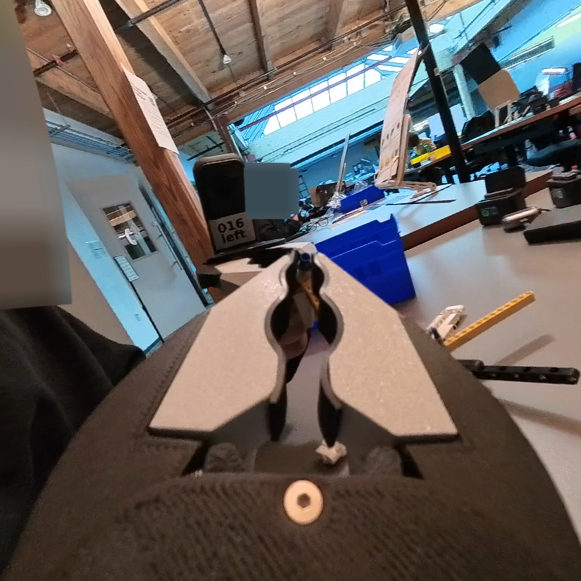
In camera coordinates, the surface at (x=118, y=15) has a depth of 313.5cm.
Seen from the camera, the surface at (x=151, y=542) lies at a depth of 4.7cm.
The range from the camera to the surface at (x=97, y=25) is 161.1cm.
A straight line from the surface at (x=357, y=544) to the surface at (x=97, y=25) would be 228.9cm long.
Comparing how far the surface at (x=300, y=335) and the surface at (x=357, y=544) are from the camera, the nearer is the surface at (x=357, y=544).
